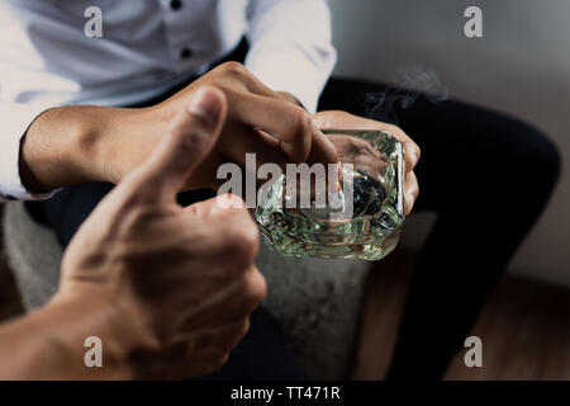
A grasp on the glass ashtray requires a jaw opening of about eleven centimetres.
